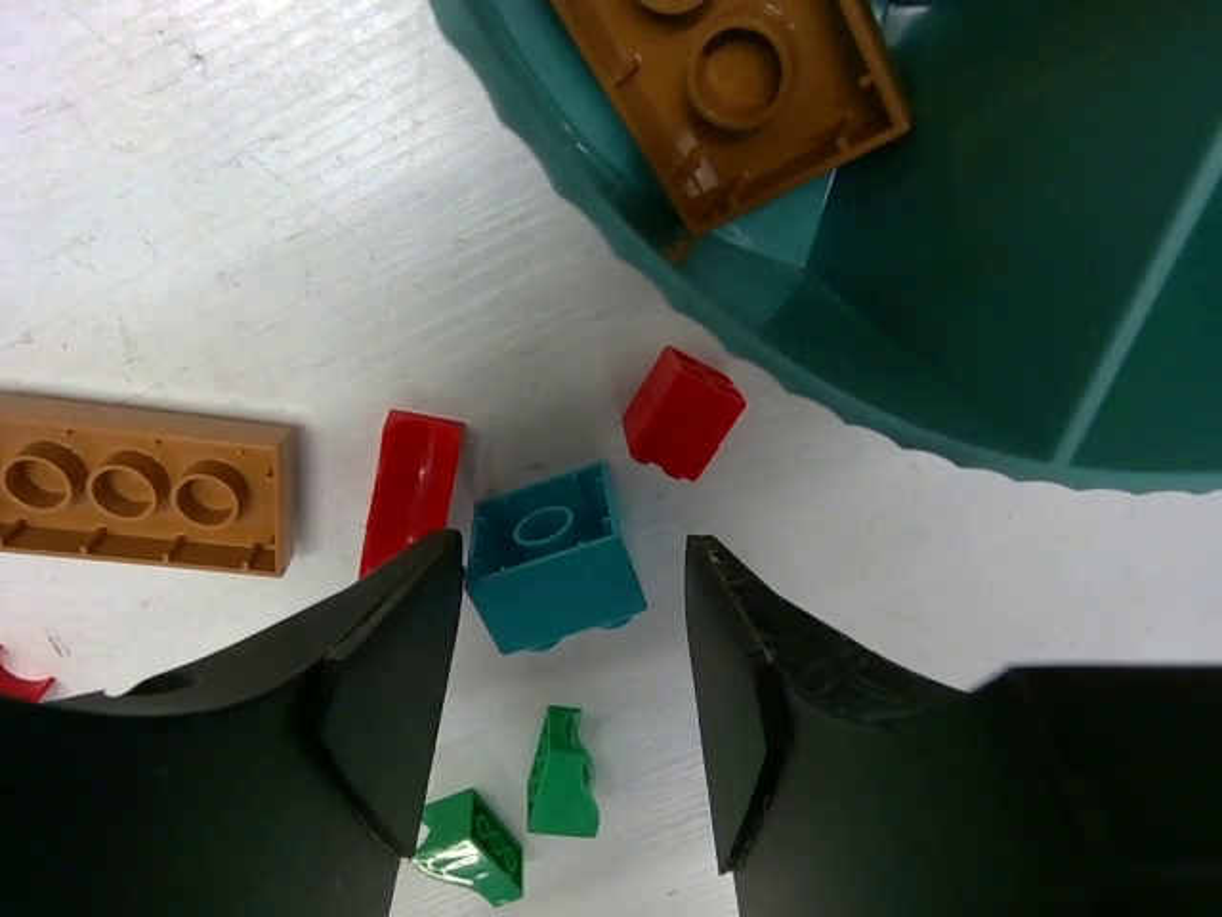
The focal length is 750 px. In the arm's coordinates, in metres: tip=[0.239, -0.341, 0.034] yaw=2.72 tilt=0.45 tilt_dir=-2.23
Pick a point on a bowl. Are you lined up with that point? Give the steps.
Bowl: pixel (898, 409)
Spot straight below the gripper: (569, 550)
Gap right in the image ≈ 0.023 m
Gap up in the image ≈ 0.056 m
Image right, in the arm's axes = (cos(yaw), sin(yaw)) = (cos(2.72), sin(2.72)) = (-0.912, 0.409)
Image up, in the arm's axes = (-sin(yaw), cos(yaw)) = (-0.409, -0.912)
Move = gap right * image right + gap up * image up = 0.023 * (-0.912, 0.409) + 0.056 * (-0.409, -0.912) = (-0.044, -0.042) m
Target = tip + move = (0.239, -0.341) + (-0.044, -0.042) = (0.195, -0.383) m
Distance to move = sqrt((-0.044)^2 + (-0.042)^2) = 0.061 m
Lined up (within 0.02 m)? 0.061 >= 0.02, so no
